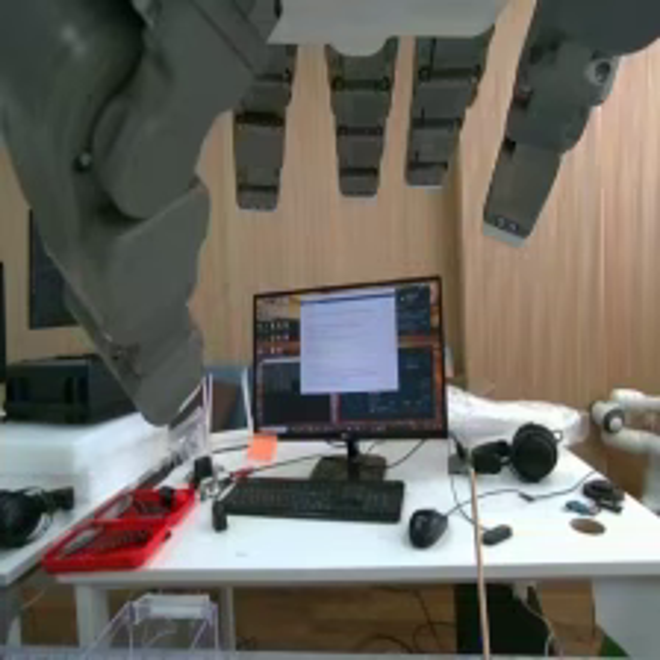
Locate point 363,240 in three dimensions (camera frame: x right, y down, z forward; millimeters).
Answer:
(197, -444, 2694)

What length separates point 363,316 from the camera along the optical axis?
1102mm

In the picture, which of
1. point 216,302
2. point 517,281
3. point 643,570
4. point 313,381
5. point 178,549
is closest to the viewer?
point 643,570

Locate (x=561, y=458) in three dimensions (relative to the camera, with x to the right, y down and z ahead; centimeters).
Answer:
(61.7, 26.6, 109.0)

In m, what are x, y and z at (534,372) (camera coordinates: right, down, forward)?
(1.211, 0.201, 2.427)

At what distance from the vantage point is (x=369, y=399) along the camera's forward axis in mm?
1078

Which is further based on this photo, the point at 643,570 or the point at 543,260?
the point at 543,260

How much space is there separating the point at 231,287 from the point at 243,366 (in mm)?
438

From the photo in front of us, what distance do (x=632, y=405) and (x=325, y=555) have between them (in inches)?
88.97

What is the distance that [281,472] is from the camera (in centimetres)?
114.9

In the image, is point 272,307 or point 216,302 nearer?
point 272,307

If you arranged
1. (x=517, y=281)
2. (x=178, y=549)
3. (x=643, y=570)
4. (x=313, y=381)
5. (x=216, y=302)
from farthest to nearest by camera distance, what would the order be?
(x=216, y=302) > (x=517, y=281) > (x=313, y=381) > (x=178, y=549) > (x=643, y=570)

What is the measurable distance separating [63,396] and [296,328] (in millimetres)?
680

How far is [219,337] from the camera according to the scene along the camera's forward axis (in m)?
2.739

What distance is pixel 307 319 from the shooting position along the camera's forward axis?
1.141 m

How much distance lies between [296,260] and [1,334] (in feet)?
5.342

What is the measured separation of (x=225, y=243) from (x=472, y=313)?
5.407 ft

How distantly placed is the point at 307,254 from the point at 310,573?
2.117 metres

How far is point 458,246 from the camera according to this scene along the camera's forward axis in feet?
8.463

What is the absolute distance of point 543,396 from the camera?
2426 mm

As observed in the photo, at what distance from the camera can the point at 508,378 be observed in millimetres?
2429

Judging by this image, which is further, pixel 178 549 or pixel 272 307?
pixel 272 307

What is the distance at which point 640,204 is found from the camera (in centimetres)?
243.8
